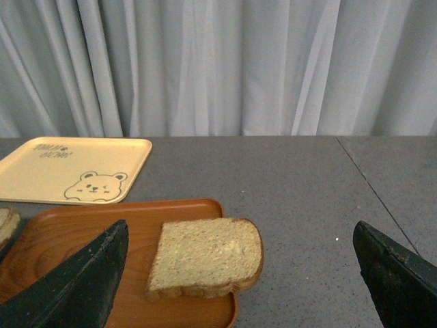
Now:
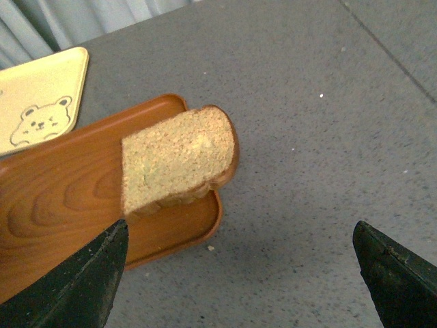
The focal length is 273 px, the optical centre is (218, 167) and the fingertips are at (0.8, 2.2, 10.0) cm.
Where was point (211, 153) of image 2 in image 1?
[240, 259]
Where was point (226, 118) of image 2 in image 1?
[257, 234]
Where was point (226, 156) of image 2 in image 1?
[252, 265]
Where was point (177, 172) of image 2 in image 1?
[206, 266]
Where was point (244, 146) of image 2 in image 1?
[265, 262]
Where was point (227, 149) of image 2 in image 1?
[254, 260]
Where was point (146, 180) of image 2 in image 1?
[177, 265]
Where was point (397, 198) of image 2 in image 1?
out of view
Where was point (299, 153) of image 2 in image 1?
[312, 283]
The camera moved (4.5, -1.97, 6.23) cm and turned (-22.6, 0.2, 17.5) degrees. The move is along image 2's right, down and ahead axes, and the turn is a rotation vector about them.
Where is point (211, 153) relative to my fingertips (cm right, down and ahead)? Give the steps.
In image 1: (240, 259)
Lens distortion: small
Without the rotation = (240, 259) rotated by (22.6, -0.2, -17.5) degrees = (247, 139)
Shift in x = 247 - 211 = 36 px
Pixels from centre = 247 - 218 = 29 px
Depth = (focal length * move right - pixels from centre * move ahead) / shift = (273 * 4.5 - 29 * 6.23) / 36 = (1228.5 - 180.67) / 36 = 1047.83 / 36 = 29.1 cm
Right of the camera = (x - centre x) * depth / focal length = (211 - 218) * 29.1 / 273 = -0.7 cm
Down from the camera = (y - centre y) * depth / focal length = (153 - 167) * 29.1 / 273 = -1.5 cm
Offset = (right, down, depth) - fingertips = (-0.7, -1.5, 29.1) - (0.8, 2.2, 10.0) = (-1.5, -3.7, 19.1) cm
Would closing now pinch that exact spot? no
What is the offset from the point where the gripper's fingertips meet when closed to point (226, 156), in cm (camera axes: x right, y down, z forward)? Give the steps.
In image 1: (252, 265)
Lens distortion: small
Without the rotation = (252, 265) rotated by (22.6, -0.2, -17.5) degrees = (260, 141)
Shift in x = 260 - 226 = 34 px
Pixels from centre = 260 - 218 = 42 px
Depth = (focal length * move right - pixels from centre * move ahead) / shift = (273 * 4.5 - 42 * 6.23) / 34 = (1228.5 - 261.66) / 34 = 966.84 / 34 = 28.4 cm
Right of the camera = (x - centre x) * depth / focal length = (226 - 218) * 28.4 / 273 = 0.8 cm
Down from the camera = (y - centre y) * depth / focal length = (156 - 167) * 28.4 / 273 = -1.1 cm
Offset = (right, down, depth) - fingertips = (0.8, -1.1, 28.4) - (0.8, 2.2, 10.0) = (0.0, -3.3, 18.4) cm
Would closing now pinch that exact spot? no
